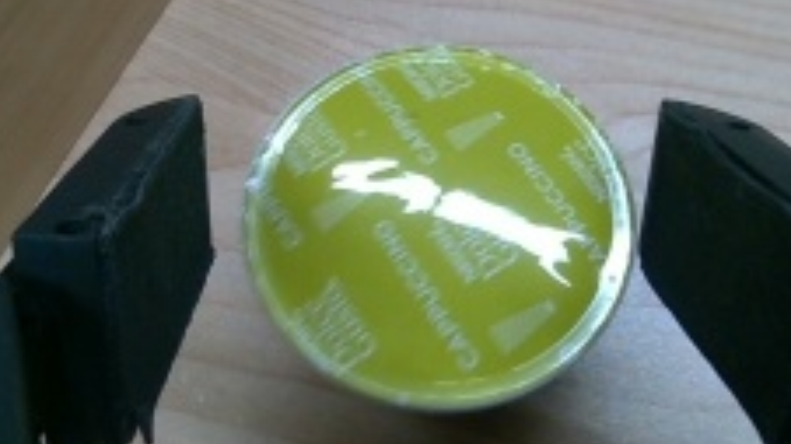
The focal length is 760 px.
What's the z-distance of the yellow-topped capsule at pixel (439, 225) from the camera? Around 10.3 centimetres.
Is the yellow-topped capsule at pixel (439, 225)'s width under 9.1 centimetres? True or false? True
